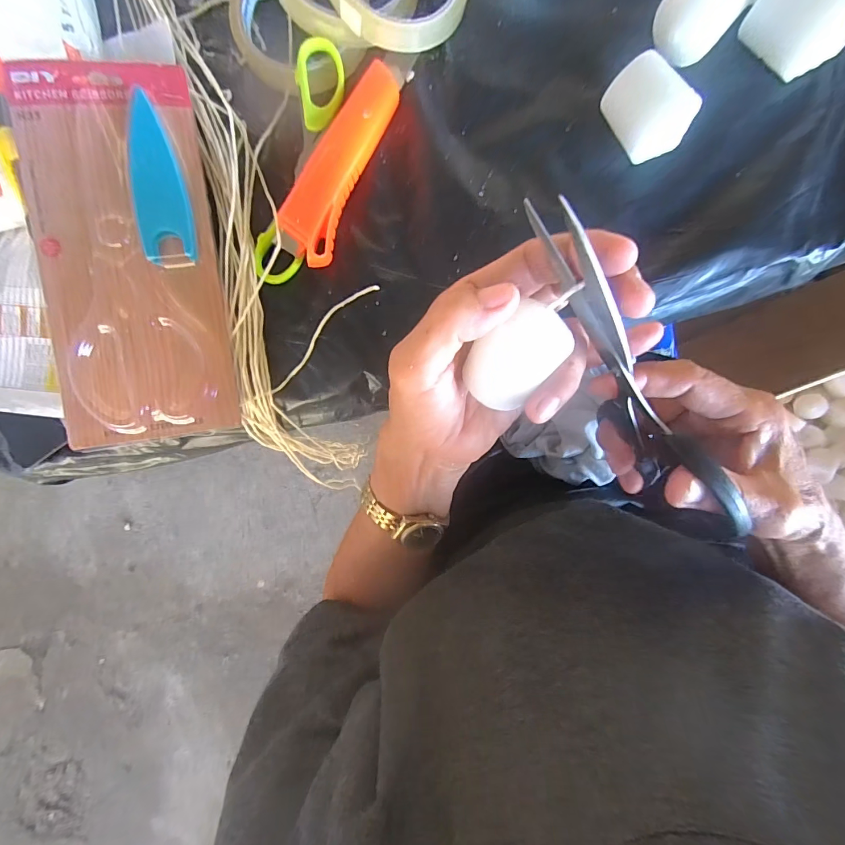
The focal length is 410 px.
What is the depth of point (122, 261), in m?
0.251
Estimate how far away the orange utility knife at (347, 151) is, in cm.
26.3
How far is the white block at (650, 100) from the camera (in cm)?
23.5
